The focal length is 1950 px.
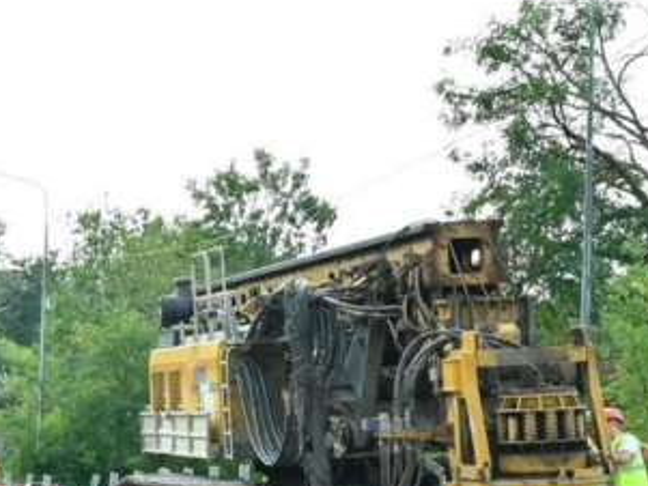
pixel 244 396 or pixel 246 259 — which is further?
pixel 246 259

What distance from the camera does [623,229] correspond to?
4493 centimetres

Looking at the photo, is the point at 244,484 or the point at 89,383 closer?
the point at 244,484

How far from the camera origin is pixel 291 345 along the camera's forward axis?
20200 mm

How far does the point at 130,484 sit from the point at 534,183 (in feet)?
67.3

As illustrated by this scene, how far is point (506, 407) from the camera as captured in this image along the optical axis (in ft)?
55.0

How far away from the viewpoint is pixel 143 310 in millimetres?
60565

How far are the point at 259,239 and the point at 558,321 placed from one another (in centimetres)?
3590

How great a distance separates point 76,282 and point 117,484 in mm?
45608

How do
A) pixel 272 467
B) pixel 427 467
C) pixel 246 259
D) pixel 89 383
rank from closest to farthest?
pixel 427 467 → pixel 272 467 → pixel 89 383 → pixel 246 259

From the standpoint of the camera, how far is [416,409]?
1837 centimetres

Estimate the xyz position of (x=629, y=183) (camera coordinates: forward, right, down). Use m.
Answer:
(45.74, 6.94, -1.34)

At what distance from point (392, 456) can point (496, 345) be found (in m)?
1.70

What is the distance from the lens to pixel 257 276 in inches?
904

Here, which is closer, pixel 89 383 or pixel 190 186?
pixel 89 383

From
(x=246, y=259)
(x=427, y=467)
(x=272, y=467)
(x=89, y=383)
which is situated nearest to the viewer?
(x=427, y=467)

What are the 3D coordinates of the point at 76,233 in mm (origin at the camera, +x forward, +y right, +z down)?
(75557, -9617, -391)

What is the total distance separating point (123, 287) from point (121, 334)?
17.9 m

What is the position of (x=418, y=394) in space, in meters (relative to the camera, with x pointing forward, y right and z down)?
(18.44, 0.88, 1.42)

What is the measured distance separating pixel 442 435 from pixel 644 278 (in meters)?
9.64

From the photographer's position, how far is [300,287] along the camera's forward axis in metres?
20.3

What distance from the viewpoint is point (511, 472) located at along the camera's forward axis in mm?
16524

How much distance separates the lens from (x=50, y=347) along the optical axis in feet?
201
